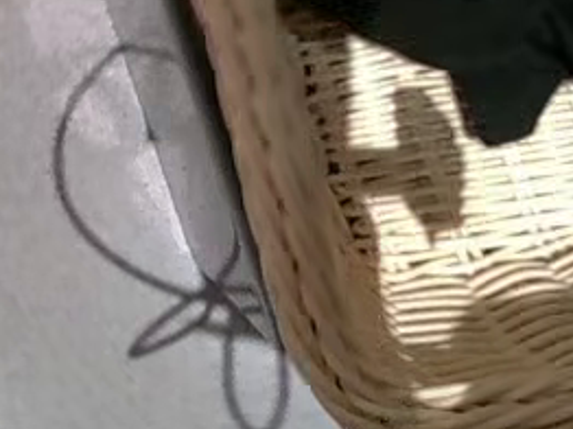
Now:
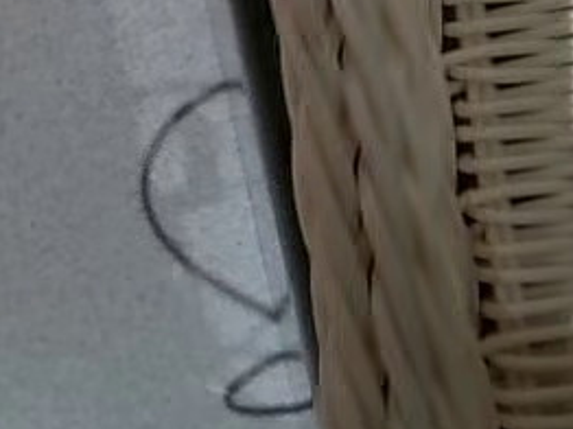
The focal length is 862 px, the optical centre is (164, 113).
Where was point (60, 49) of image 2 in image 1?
out of view
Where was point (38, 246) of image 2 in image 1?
out of view
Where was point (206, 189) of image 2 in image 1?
[91, 73]
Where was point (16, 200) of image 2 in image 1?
out of view
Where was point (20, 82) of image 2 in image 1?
out of view
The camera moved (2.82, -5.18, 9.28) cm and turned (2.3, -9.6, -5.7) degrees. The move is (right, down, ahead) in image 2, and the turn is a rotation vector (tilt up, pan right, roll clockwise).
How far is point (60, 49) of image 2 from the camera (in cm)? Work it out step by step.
In image 1: out of view, so can't triangulate
Depth ≈ 56.6 cm
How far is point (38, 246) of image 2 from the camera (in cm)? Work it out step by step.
In image 1: out of view, so can't triangulate
Depth ≈ 56.5 cm
